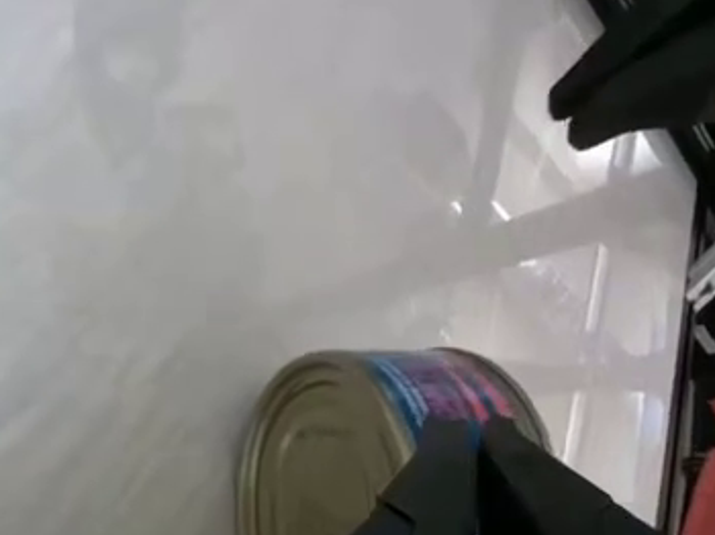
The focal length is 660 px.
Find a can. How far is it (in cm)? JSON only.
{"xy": [350, 401], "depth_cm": 15.6}
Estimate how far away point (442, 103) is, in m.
0.294
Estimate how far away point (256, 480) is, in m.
0.184
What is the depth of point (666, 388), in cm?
40.9
